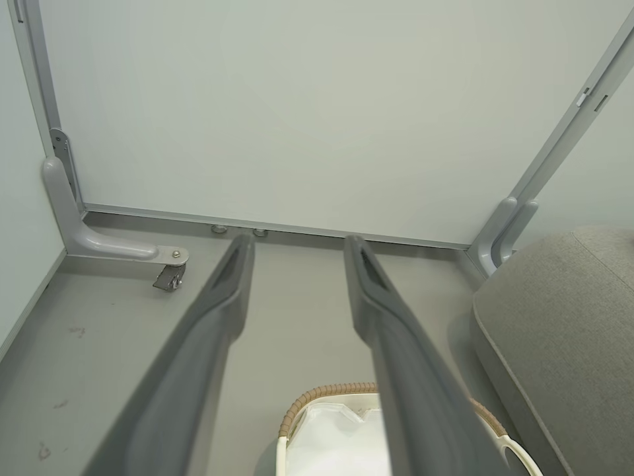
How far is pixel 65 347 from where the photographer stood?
486 mm

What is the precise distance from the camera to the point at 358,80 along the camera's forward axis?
1.833 feet

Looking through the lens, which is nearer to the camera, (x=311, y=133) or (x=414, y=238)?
(x=311, y=133)

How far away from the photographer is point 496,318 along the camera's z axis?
57.9cm

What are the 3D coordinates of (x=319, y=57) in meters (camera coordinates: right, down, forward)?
(0.006, -0.300, 0.522)

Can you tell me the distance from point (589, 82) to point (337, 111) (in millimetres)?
501

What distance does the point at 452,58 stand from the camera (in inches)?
22.07

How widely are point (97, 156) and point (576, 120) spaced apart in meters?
0.971

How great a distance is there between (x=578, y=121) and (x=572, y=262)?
38.9 cm

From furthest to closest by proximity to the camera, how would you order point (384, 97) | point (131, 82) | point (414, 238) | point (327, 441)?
point (414, 238)
point (384, 97)
point (131, 82)
point (327, 441)

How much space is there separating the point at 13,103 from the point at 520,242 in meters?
1.085

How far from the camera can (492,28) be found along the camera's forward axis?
1.762 ft

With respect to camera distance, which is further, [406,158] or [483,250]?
[483,250]

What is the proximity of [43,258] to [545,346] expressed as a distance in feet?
2.527

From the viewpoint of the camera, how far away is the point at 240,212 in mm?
703

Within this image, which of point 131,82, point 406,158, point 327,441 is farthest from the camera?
point 406,158

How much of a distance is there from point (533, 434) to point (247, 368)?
1.499 feet

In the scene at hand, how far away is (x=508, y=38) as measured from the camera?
0.553 meters

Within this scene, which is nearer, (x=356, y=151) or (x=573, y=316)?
(x=573, y=316)

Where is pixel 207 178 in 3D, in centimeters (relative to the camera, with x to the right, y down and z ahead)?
(-22.1, -12.1, 63.4)

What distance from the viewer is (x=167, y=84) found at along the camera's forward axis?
0.506m

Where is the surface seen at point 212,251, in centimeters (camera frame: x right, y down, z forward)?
(-24.2, 3.1, 73.0)

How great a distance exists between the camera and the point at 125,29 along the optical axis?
0.443 meters
